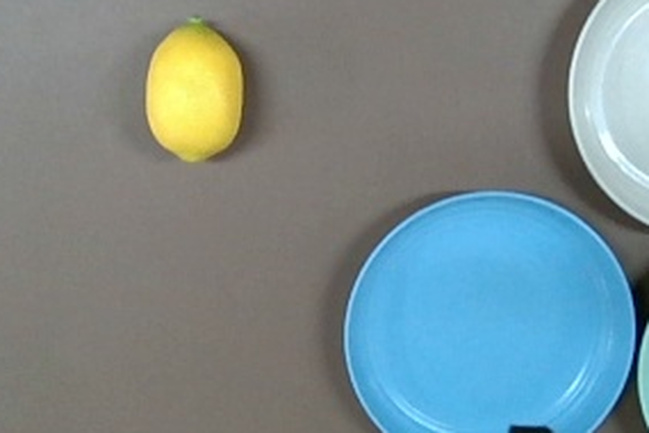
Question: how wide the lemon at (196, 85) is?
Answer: Something like 0.060 m.

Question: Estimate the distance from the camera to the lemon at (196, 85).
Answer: The lemon at (196, 85) sits about 0.552 m away.

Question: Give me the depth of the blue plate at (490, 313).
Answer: It's about 0.615 m away.

